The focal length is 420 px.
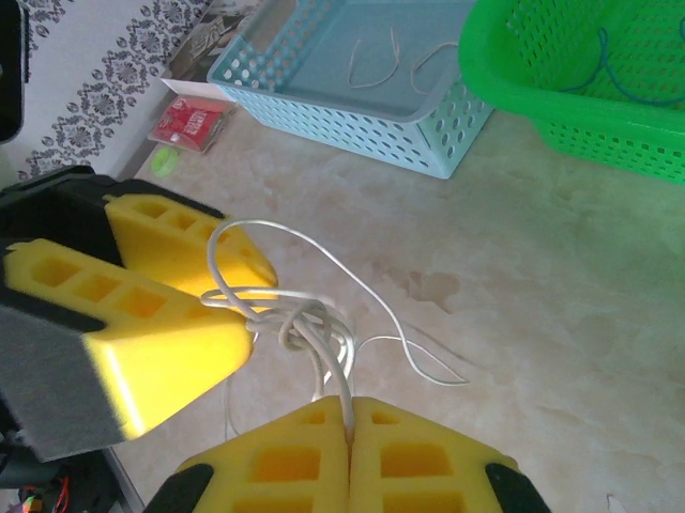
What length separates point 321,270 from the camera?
0.366 metres

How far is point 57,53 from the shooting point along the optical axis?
564mm

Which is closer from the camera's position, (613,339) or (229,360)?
(229,360)

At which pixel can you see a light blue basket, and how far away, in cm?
(363, 134), 33.9 cm

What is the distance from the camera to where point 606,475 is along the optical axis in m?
0.213

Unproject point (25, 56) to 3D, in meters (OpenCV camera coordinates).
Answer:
(-0.095, -0.062, 0.125)

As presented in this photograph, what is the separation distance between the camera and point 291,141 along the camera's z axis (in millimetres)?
464

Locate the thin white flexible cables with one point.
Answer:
(301, 321)

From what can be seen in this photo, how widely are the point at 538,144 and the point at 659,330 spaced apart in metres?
0.152

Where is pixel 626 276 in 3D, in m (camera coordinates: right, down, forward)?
(0.167, 0.009, 0.246)

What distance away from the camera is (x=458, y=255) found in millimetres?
306

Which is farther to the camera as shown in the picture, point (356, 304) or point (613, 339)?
point (356, 304)

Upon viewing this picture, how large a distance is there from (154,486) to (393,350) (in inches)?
9.56

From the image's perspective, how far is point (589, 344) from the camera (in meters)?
0.241

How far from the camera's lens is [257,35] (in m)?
0.462

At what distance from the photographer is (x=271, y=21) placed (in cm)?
46.6

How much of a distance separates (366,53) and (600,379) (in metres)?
0.387

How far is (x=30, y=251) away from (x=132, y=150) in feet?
2.085
